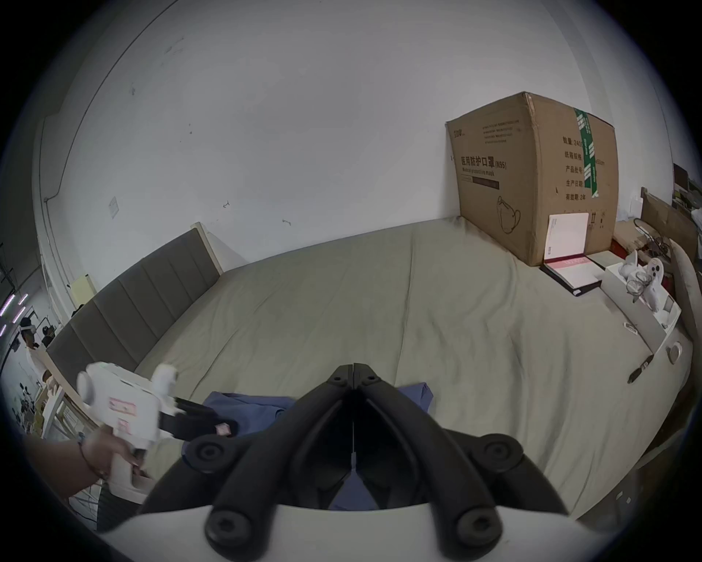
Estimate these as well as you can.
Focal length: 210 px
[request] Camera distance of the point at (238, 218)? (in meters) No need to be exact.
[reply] Approximately 1.07 m
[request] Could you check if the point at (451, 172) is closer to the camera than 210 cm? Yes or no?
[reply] Yes
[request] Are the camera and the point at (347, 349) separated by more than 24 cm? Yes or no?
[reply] Yes
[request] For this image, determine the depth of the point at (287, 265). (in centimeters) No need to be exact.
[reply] Approximately 94 cm
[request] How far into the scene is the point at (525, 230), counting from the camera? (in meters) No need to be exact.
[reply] Approximately 0.46 m
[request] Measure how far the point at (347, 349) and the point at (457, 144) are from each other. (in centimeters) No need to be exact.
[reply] Approximately 98 cm
